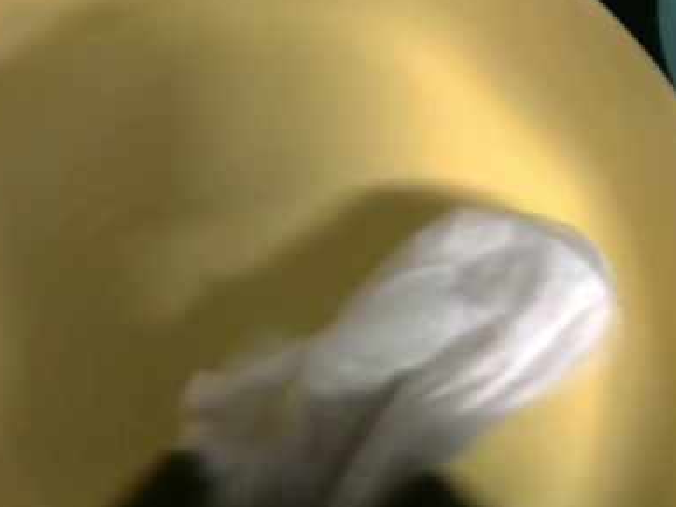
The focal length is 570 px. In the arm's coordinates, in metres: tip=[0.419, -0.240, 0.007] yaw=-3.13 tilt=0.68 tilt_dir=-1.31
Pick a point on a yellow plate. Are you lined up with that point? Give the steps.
Yellow plate: pixel (105, 161)
Where the gripper would land if lowered straight down: (281, 476)
Gap right in the image ≈ -0.038 m
Gap up in the image ≈ 0.060 m
Image right, in the arm's axes = (cos(yaw), sin(yaw)) = (cos(-3.13), sin(-3.13)) = (-1.000, -0.012)
Image up, in the arm's axes = (-sin(yaw), cos(yaw)) = (0.012, -1.000)
Move = gap right × image right + gap up × image up = -0.038 × (-1.000, -0.012) + 0.060 × (0.012, -1.000) = (0.039, -0.060) m
New position = tip + move = (0.419, -0.240) + (0.039, -0.060) = (0.458, -0.300) m
Distance to move = √(0.039² + (-0.060)²) = 0.072 m
Lined up (within 0.02 m)? 0.072 ≥ 0.02, so no
